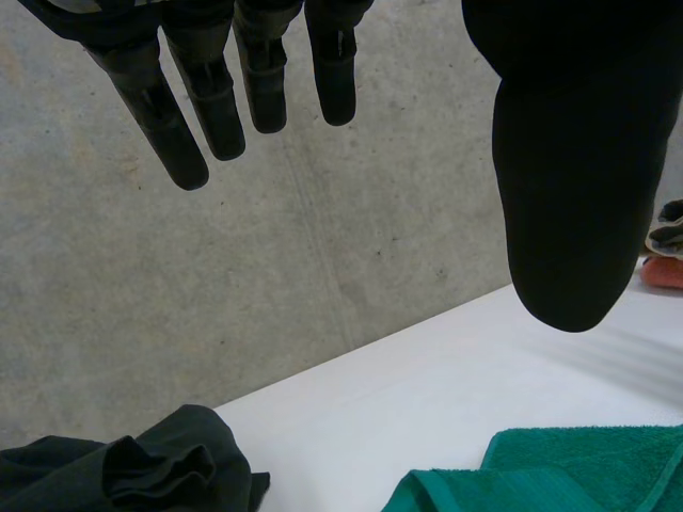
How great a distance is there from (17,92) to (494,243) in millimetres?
827

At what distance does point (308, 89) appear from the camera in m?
0.70

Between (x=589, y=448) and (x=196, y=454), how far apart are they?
31.4cm

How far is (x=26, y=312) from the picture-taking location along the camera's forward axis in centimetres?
60.1

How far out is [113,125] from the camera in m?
0.62

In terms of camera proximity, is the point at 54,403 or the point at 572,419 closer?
the point at 572,419

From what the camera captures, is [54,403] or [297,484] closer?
[297,484]

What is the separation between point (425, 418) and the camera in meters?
0.48

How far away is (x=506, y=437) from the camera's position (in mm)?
369

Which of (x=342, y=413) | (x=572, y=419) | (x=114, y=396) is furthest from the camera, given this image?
(x=114, y=396)

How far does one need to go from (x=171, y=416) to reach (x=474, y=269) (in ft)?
1.97

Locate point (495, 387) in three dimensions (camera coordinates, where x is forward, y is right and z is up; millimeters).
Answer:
(501, 184, -154)

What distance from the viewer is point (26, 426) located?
24.14 inches

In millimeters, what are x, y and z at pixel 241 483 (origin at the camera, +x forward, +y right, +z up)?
(367, -89, -198)

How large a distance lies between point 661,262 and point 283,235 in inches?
22.69

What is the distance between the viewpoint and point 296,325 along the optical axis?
0.73 meters

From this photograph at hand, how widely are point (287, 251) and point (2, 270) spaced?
409 millimetres

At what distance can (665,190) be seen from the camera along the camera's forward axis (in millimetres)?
975

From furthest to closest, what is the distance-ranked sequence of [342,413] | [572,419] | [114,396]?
[114,396]
[342,413]
[572,419]

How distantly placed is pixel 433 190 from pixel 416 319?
0.811 ft

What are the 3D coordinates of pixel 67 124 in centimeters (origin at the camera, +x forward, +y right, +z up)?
(59.9, -39.7, 19.6)

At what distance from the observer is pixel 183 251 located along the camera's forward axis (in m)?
0.66

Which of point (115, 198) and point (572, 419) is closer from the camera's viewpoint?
point (572, 419)
